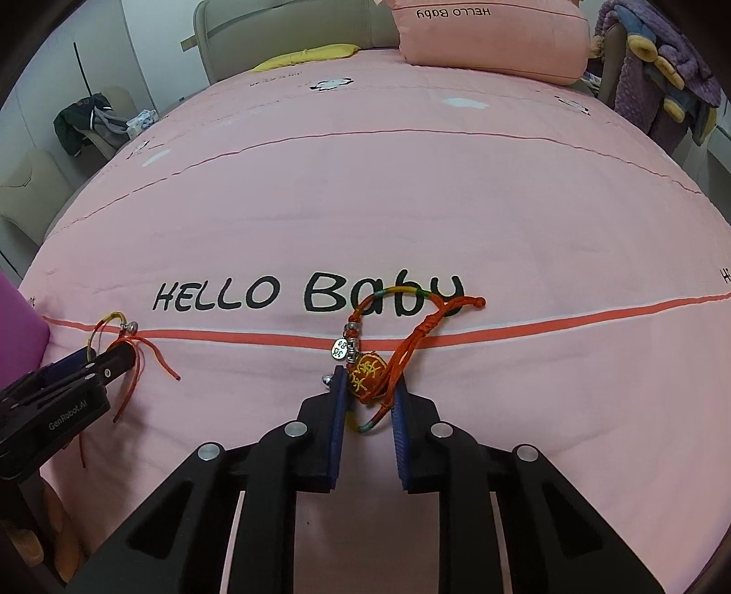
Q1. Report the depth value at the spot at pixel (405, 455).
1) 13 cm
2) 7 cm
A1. 2)

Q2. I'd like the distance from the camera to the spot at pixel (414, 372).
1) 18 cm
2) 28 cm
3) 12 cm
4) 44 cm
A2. 3)

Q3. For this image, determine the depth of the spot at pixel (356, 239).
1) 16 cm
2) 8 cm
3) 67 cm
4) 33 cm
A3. 1)

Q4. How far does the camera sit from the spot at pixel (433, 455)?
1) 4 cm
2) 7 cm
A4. 2)

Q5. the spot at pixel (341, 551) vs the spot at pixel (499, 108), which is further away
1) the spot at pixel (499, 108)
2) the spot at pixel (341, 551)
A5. 1)

